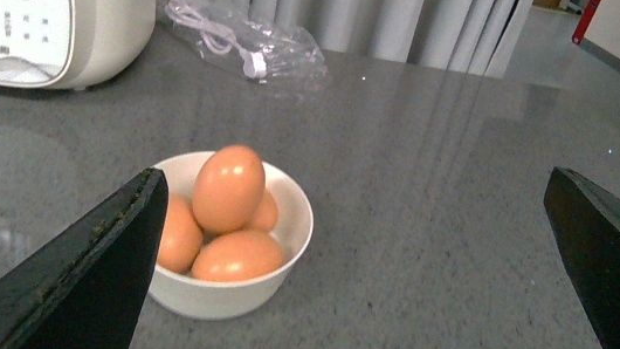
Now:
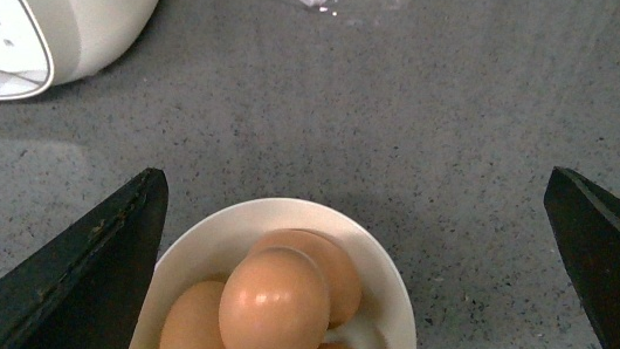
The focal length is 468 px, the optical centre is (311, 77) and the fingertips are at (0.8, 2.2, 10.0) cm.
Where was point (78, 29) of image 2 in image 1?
[93, 45]
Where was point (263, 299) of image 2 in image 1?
[224, 172]
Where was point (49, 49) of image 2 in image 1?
[73, 50]
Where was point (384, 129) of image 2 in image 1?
[298, 153]
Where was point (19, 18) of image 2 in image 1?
[63, 22]
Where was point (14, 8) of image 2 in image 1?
[63, 15]
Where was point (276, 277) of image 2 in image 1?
[235, 161]
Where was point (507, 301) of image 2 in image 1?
[372, 250]
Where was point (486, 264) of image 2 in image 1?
[360, 230]
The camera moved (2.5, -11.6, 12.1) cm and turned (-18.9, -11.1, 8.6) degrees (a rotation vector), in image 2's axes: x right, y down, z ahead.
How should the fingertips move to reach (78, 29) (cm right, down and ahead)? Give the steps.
Same point in image 1: (93, 45)
Lens distortion: small
With the camera's turn undone = (93, 45) rotated by (18.9, 11.1, -8.6) degrees = (171, -84)
Parallax in y = -84 - 29 = -113 px
Pixels from centre = -84 - 77 = -161 px
Depth = (focal length * move down - pixels from centre * move ahead) / parallax = (468 * (-11.6) - (-161) * 12.1) / (-113) = (-5428.8 - (-1948.1)) / (-113) = -3480.7 / (-113) = 30.8 cm
Right of the camera = (x - centre x) * depth / focal length = (78 - 311) * 30.8 / 468 = -15.3 cm
Down from the camera = (y - centre y) * depth / focal length = (29 - 77) * 30.8 / 468 = -3.2 cm
From the fingertips = (right, down, depth) - fingertips = (-15.3, -3.2, 30.8) - (0.8, 2.2, 10.0) = (-16.1, -5.4, 20.8) cm
Between the fingers? no
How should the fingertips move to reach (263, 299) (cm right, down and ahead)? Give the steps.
Same point in image 1: (224, 172)
Lens distortion: small
With the camera's turn undone = (224, 172) rotated by (18.9, 11.1, -8.6) degrees = (320, 21)
Parallax in y = 21 - 299 = -278 px
Pixels from centre = 21 - 77 = -56 px
Depth = (focal length * move down - pixels from centre * move ahead) / parallax = (468 * (-11.6) - (-56) * 12.1) / (-278) = (-5428.8 - (-677.6)) / (-278) = -4751.2 / (-278) = 17.1 cm
Right of the camera = (x - centre x) * depth / focal length = (263 - 311) * 17.1 / 468 = -1.8 cm
Down from the camera = (y - centre y) * depth / focal length = (299 - 77) * 17.1 / 468 = 8.1 cm
From the fingertips = (right, down, depth) - fingertips = (-1.8, 8.1, 17.1) - (0.8, 2.2, 10.0) = (-2.6, 5.9, 7.1) cm
Between the fingers? no
